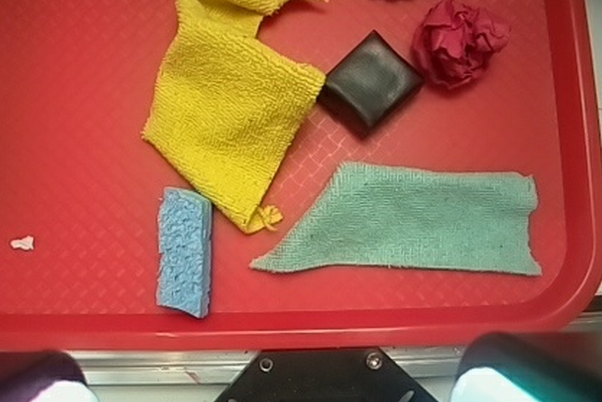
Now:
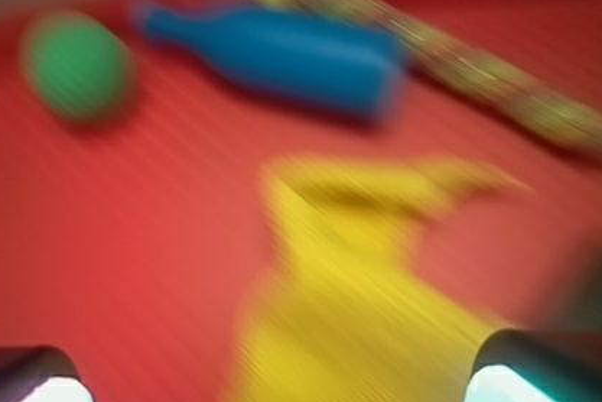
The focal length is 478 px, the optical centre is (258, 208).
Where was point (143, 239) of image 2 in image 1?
[97, 30]
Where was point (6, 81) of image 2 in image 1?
out of view
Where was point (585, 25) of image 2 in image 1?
out of view
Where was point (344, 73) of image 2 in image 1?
out of view
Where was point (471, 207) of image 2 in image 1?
[302, 18]
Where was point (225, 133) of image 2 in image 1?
out of view
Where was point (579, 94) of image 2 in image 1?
out of view
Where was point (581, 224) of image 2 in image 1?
[366, 31]
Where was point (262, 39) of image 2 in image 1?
out of view
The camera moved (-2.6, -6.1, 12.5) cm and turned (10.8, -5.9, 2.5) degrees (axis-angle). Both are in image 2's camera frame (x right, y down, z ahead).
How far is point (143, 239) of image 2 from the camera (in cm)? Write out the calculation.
Match in image 1: (97, 30)
Lens distortion: small
Corrected for the turn = (97, 30) rotated by (-10.8, 5.9, -2.5) degrees = (151, 136)
Parallax in y = 136 - 239 = -103 px
Pixels from centre = 136 - 208 = -72 px
Depth = (focal length · move down - pixels from centre · move ahead) / parallax = (478 · (-6.1) - (-72) · 12.5) / (-103) = (-2915.8 - (-900)) / (-103) = -2015.8 / (-103) = 19.6 cm
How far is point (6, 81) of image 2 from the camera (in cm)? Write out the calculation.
Match in image 1: out of view, so can't triangulate
Depth by eye ≈ 22.0 cm
